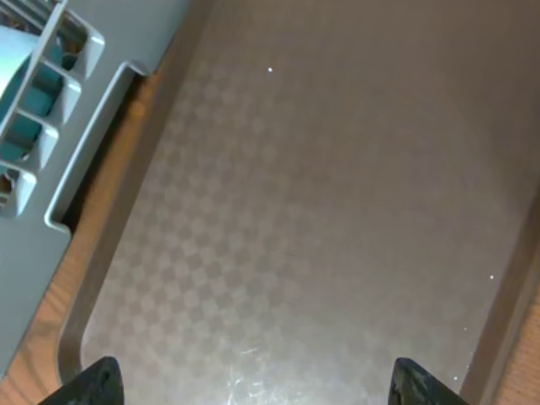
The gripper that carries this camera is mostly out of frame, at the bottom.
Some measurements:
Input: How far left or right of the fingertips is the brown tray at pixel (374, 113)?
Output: 0.083 m to the right
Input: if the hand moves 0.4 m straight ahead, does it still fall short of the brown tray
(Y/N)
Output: N
